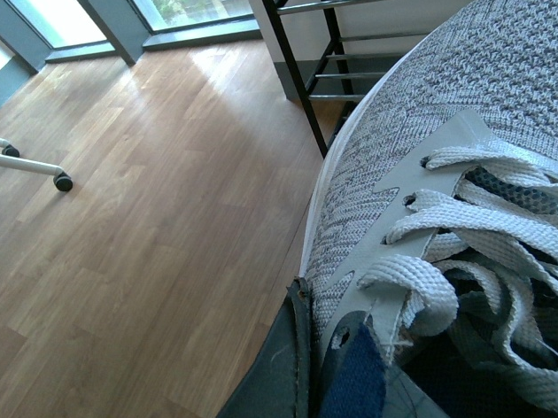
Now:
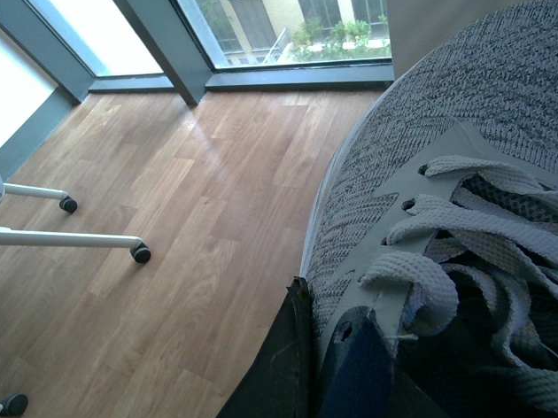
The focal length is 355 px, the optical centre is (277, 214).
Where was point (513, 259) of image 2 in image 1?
on the gripper
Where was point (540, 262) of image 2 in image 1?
on the gripper
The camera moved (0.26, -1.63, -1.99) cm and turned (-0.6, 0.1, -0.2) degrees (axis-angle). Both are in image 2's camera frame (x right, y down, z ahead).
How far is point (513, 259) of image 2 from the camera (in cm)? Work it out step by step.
Match in image 1: it moves with the camera, so can't triangulate
Depth by eye ≈ 8.3 cm
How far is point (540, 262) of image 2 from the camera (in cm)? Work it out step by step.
Match in image 1: it moves with the camera, so can't triangulate
Depth by eye ≈ 8.4 cm
